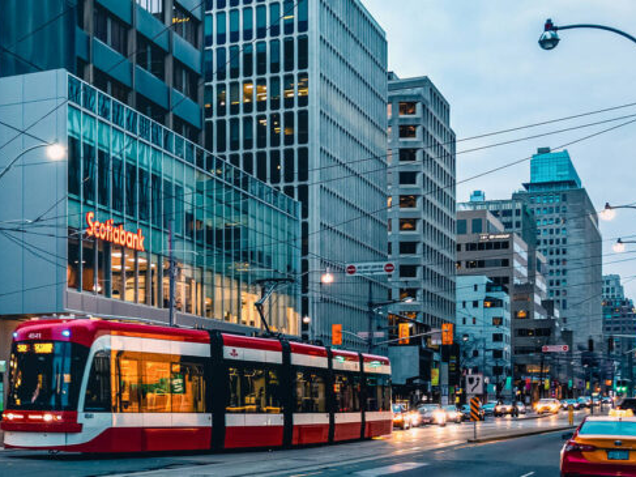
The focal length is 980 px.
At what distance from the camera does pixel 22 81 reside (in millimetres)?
43829

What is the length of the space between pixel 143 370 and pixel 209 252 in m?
33.6

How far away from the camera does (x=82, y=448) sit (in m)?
23.2

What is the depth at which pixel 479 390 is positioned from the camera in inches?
1589

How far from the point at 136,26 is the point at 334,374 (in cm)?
3109

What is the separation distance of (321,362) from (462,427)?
2776 centimetres

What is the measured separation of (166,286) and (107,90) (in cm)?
1138

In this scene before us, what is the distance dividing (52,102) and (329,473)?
92.6ft

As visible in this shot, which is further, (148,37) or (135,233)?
(148,37)

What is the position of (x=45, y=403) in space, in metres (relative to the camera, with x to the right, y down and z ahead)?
(-6.40, 3.86, 23.12)

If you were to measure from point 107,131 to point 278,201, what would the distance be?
77.4 feet

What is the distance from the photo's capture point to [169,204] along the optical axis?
174 feet

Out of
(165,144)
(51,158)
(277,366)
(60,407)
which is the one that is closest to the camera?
(60,407)

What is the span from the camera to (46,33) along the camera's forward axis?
4730 centimetres

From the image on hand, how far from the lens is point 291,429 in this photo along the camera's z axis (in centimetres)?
3068

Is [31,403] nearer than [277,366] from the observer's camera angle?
Yes

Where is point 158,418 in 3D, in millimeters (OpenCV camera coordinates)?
(-3967, 4487, 24524)

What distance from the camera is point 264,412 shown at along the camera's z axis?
29041 millimetres

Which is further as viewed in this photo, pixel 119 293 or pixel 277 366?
pixel 119 293

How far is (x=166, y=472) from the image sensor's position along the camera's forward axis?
1982 cm

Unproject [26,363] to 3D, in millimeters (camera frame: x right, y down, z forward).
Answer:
(-7029, 3026, 23792)

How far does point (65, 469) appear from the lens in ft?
66.0

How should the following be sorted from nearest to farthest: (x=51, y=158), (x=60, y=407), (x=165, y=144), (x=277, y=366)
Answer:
(x=60, y=407) → (x=277, y=366) → (x=51, y=158) → (x=165, y=144)
